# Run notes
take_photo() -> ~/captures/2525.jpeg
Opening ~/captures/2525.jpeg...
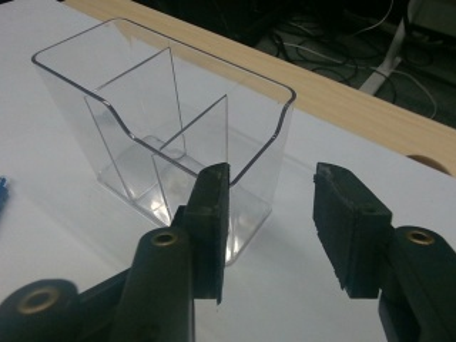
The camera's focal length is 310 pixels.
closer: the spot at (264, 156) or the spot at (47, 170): The spot at (264, 156).
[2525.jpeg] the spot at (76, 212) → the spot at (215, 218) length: 184 mm.
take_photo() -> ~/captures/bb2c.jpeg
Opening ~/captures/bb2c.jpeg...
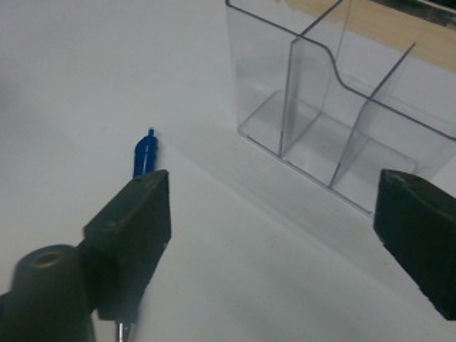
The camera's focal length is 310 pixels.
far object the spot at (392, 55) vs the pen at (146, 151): The pen at (146, 151).
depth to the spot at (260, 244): 191 mm.
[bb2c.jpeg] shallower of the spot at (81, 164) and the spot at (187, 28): The spot at (81, 164).
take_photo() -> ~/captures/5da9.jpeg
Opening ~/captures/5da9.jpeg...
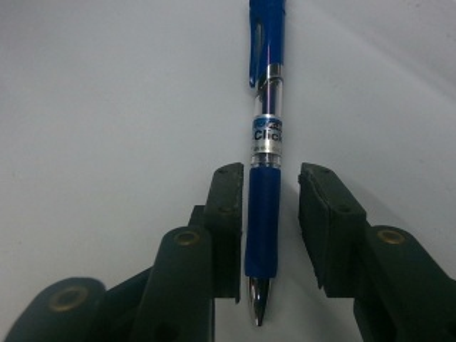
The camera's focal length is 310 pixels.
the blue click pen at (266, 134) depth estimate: 94 mm.
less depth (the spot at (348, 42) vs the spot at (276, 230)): The spot at (276, 230).
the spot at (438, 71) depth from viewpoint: 117 mm.
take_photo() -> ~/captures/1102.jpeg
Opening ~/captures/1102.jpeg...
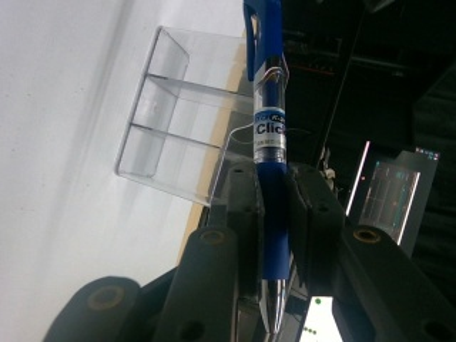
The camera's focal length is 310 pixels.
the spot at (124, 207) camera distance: 278 mm.
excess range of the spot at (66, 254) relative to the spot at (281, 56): 129 mm.
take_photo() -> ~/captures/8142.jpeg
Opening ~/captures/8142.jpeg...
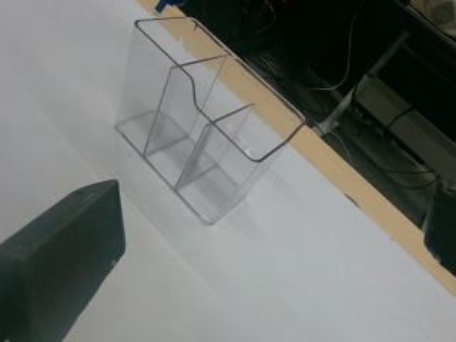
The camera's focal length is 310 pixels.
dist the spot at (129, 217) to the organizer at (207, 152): 78 mm.
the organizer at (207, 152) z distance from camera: 217 mm.
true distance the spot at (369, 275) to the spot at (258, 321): 136 mm.
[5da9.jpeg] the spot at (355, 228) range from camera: 70 mm.
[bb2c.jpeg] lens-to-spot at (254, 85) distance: 184 mm.
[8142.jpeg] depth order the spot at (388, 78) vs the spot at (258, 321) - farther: The spot at (388, 78).
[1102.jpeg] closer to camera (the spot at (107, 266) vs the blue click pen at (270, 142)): The blue click pen at (270, 142).
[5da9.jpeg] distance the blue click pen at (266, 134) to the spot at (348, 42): 67 mm.
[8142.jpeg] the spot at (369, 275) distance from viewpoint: 295 mm.
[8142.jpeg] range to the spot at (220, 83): 258 mm.
